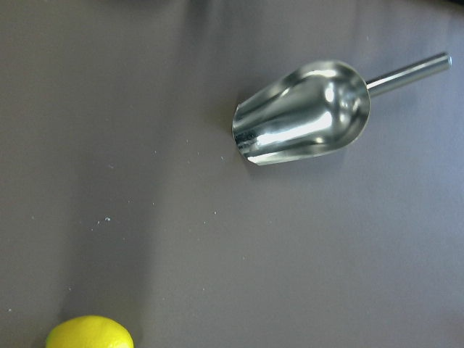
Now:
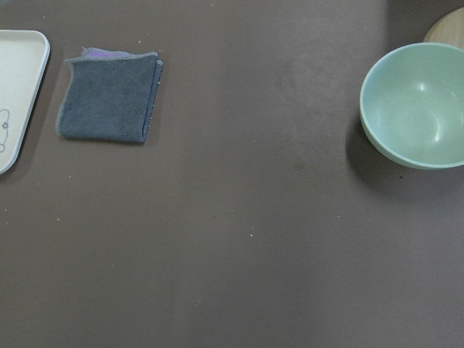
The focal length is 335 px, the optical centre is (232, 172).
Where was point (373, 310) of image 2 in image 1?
[56, 90]
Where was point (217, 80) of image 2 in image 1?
out of view
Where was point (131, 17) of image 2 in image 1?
out of view
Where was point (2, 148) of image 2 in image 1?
out of view
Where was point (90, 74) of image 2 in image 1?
out of view
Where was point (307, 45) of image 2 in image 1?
out of view
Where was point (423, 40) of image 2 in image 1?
out of view
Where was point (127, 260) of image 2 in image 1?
out of view
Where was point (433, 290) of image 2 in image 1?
[114, 80]
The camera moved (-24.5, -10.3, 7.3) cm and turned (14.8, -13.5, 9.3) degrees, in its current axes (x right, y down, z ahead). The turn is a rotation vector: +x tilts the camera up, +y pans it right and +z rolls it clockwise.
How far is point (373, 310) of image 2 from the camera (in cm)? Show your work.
In image 1: (56, 90)
Lens distortion: small
With the camera's turn undone = (56, 90) rotated by (-14.8, 13.5, -9.3) degrees = (146, 202)
Shift in x = 146 − 373 = -227 px
Pixels from centre = 146 − 232 = -86 px
Depth = (focal length × move right − pixels from centre × move ahead) / shift = (335 × (-24.5) − (-86) × 7.3) / (-227) = (-8207.5 − (-627.8)) / (-227) = -7579.7 / (-227) = 33.4 cm
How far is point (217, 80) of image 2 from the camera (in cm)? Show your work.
In image 1: out of view, so can't triangulate
Estimated depth ≈ 43.3 cm
